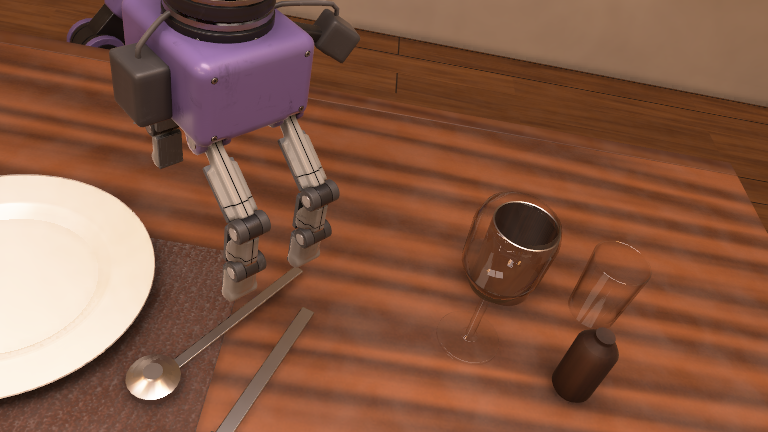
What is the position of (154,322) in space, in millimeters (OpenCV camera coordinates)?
(-209, 97, 603)

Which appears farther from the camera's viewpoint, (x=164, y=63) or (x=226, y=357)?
(x=226, y=357)

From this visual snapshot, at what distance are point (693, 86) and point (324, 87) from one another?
1.523 m

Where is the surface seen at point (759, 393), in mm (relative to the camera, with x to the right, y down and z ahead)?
(385, 182, 678)

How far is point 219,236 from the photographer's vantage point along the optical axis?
69.5cm

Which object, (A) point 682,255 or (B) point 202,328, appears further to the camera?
(A) point 682,255

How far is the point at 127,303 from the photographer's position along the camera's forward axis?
593mm

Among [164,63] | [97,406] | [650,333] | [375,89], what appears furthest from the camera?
[375,89]

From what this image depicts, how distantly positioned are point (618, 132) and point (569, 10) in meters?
0.503

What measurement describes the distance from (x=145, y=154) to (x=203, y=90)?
0.449 meters

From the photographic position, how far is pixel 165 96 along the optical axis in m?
0.372

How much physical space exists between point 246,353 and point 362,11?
212.5cm

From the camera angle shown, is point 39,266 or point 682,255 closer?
point 39,266

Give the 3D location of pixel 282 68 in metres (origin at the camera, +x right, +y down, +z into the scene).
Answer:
(-0.058, -0.085, 0.380)

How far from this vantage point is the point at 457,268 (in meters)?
0.725

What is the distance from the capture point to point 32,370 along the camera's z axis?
532 mm

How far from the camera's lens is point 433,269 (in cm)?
71.8

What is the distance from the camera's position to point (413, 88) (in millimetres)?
2341

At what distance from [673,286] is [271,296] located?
0.462m

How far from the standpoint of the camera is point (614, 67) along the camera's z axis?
2.639 meters

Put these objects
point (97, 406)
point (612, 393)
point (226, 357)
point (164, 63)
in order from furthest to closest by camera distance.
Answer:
1. point (612, 393)
2. point (226, 357)
3. point (97, 406)
4. point (164, 63)

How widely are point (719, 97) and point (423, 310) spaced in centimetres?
250.3

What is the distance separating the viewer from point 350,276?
0.689m
